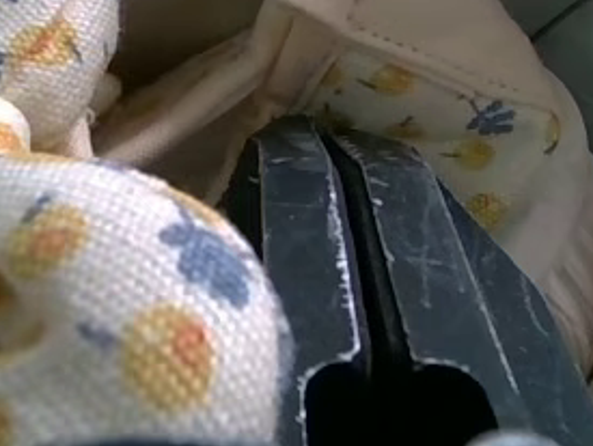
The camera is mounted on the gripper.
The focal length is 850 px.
> Find the distance between the point at (91, 7) and the camera. [millimeters] Return JSON.
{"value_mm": 73}
> Find the distance between the point at (367, 44) and the camera. [millimeters] Return JSON.
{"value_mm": 86}
> Find the distance between the point at (1, 85) and the camera. [millimeters] Return JSON.
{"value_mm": 67}
> Find the distance between the point at (494, 98) and the camera. [millimeters] Return JSON.
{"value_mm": 95}
> Find the distance between the point at (108, 5) and the camera. [millimeters] Return JSON.
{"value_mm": 76}
> Find the distance between the point at (367, 270) and the camera. [millimeters] Return JSON.
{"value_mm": 69}
